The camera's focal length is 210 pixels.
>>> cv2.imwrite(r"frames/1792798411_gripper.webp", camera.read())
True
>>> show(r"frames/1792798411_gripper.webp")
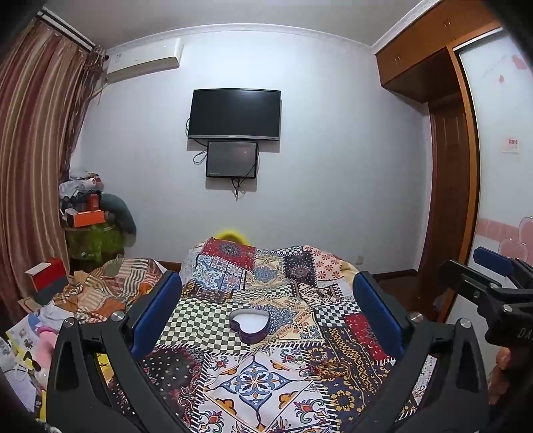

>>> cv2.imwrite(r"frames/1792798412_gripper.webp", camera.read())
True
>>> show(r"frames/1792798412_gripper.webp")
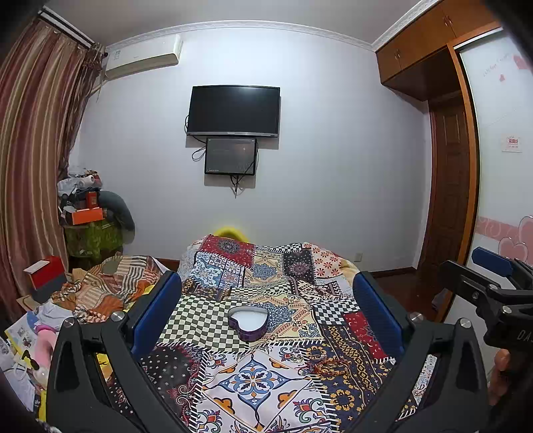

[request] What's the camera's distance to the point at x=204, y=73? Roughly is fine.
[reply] approximately 1.4 metres
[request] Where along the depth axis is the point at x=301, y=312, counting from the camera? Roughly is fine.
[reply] approximately 0.5 metres
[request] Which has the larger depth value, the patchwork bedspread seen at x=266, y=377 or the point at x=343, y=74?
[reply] the point at x=343, y=74
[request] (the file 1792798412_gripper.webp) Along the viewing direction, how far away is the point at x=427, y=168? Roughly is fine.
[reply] approximately 1.7 metres
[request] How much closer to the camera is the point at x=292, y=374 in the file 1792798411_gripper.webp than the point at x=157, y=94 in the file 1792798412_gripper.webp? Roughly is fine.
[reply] 1.2 metres
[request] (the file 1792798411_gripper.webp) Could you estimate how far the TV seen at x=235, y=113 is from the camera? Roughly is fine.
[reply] approximately 1.5 metres
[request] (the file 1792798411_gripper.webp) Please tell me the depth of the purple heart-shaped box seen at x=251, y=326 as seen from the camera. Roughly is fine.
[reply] approximately 0.4 metres
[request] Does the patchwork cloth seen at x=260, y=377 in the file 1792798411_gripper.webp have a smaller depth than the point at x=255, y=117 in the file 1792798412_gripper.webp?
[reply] yes
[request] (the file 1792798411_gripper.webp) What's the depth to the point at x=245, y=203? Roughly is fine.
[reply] approximately 1.7 metres
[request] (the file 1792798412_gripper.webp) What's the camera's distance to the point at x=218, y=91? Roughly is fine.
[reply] approximately 1.4 metres
